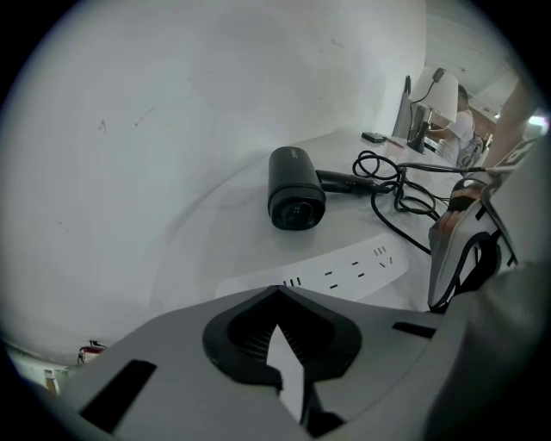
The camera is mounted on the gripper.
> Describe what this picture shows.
A gripper's wide-angle camera looks over a white table holding a black hair dryer, a white power strip and tangled black cords, with a lamp and a person in the background.
> Is point (166, 173) or is point (246, 156) the farther one from the camera? Reply in plain English.
From the camera's viewpoint, the farther of point (166, 173) and point (246, 156) is point (246, 156).
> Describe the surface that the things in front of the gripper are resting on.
They are resting on a white tabletop next to a plain white wall.
> Depth difference? point (355, 192) vs. the hair dryer seen at (297, 190). Reply in plain English.
The distance from the camera to point (355, 192) exceeds that to the hair dryer seen at (297, 190) by 0.070m.
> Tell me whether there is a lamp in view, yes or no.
Yes, a lamp with a white shade is in the background on the right.
> Please determine whether point (181, 178) is closer to the camera than point (261, 226). Reply YES or NO.
NO
